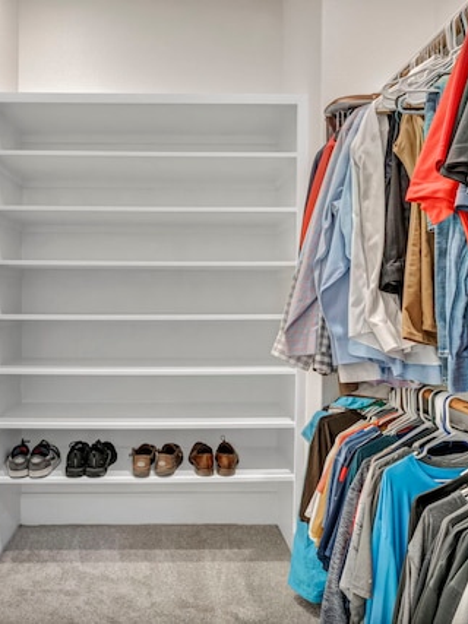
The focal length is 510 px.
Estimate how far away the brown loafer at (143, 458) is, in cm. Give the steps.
Endpoints: (143, 443), (143, 478)
Physical size ≈ 14.6 cm
Size in the image = 478 − 443 = 35 px
Depth = focal length × physical size ÷ size in the image = 510 × 14.6 ÷ 35 = 212.7 cm
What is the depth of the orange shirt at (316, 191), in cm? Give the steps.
Endpoints: (334, 135), (299, 246)
Physical size ≈ 38.3 cm
Size in the image = √((334 − 299)² + (246 − 135)²) = 116 px
Depth = focal length × physical size ÷ size in the image = 510 × 38.3 ÷ 116 = 168.4 cm
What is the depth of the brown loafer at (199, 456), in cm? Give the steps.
Endpoints: (201, 441), (201, 476)
Physical size ≈ 14.7 cm
Size in the image = 476 − 441 = 35 px
Depth = focal length × physical size ÷ size in the image = 510 × 14.7 ÷ 35 = 214.2 cm
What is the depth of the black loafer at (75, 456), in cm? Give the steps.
Endpoints: (79, 440), (74, 477)
Physical size ≈ 15.8 cm
Size in the image = √((79 − 74)² + (477 − 440)²) = 37 px
Depth = focal length × physical size ÷ size in the image = 510 × 15.8 ÷ 37 = 217.8 cm
